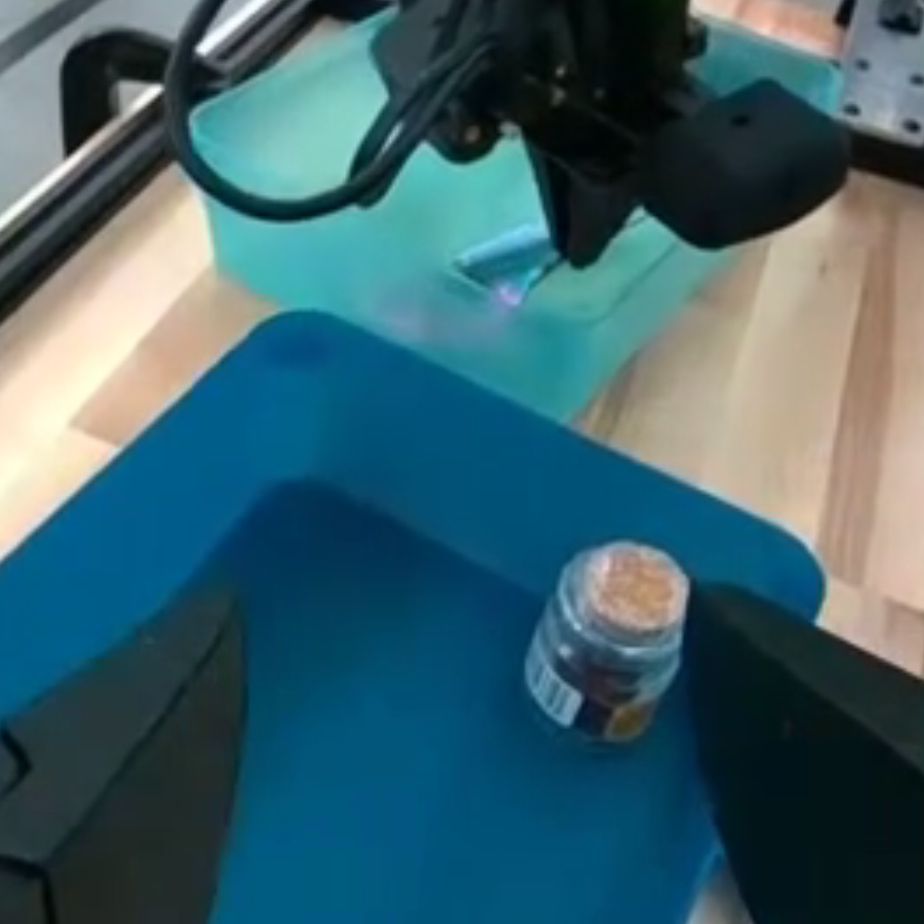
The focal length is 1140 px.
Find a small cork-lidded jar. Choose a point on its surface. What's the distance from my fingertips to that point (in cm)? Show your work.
Where the fingertips would meet: pixel (475, 630), depth ≈ 11.0 cm
Small cork-lidded jar: pixel (607, 642), depth ≈ 30.7 cm
Ahead = object depth − fingertip depth = 30.7 − 11.0 = 19.7 cm
Right of the fingertips ≈ 5.4 cm
Down from the fingertips ≈ 3.8 cm
Distance = √(ahead² + right² + down²) = √(19.7² + 5.4² + 3.8²) = 20.8 cm
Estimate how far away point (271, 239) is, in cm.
44.3
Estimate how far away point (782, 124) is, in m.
0.36
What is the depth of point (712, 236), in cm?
35.2
